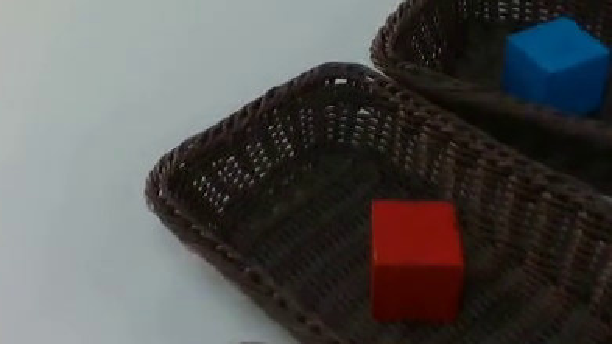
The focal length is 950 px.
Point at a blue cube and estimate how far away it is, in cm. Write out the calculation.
Pixel: (556, 67)
Endpoints: (507, 47), (608, 77)
Size in pixels = sqrt((608 - 507)^2 + (77 - 47)^2) = 105 px
True size: about 7.1 cm
Distance = focal length * true size / size in pixels = 950 * 7.1 / 105 = 64.2 cm
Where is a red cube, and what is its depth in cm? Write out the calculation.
Pixel: (418, 266)
Endpoints: (417, 203), (417, 319)
Size in pixels = 319 - 203 = 116 px
True size: about 6.8 cm
Distance = focal length * true size / size in pixels = 950 * 6.8 / 116 = 55.7 cm
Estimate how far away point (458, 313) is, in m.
0.559
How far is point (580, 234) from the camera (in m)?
0.556
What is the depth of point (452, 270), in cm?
52.4
